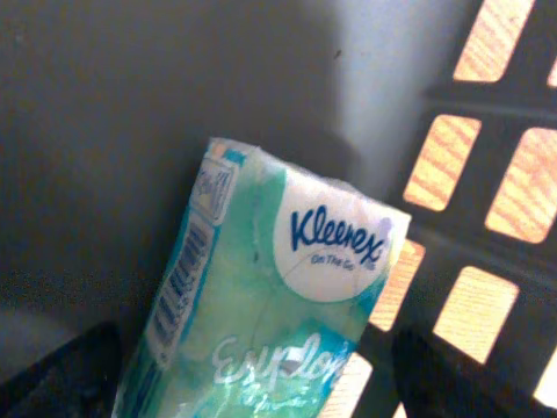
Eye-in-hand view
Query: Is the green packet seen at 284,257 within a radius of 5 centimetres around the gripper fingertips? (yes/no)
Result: Yes.
